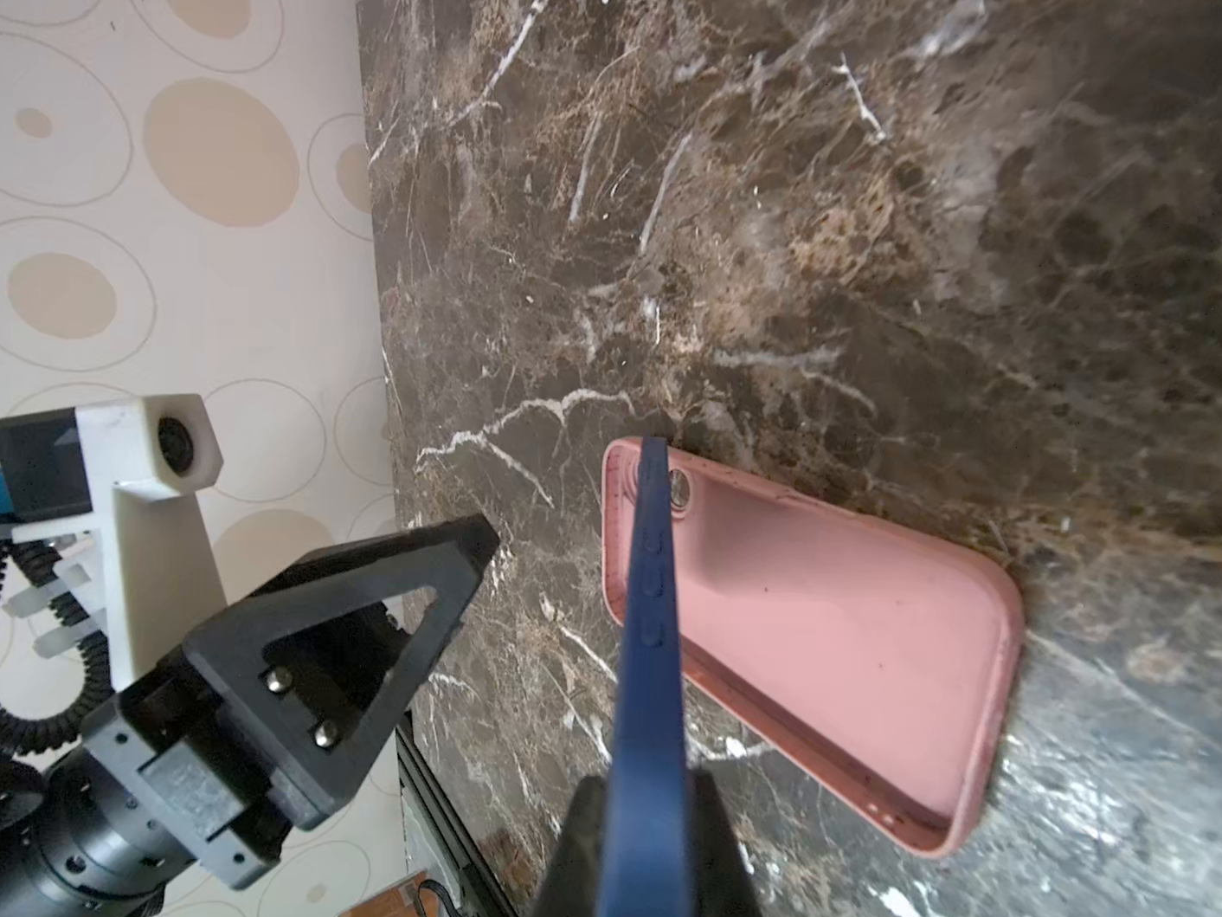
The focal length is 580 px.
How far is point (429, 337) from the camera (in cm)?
41.5
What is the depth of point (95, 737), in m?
0.16
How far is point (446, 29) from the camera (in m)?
0.33
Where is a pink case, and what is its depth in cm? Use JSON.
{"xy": [849, 623], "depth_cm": 16.3}
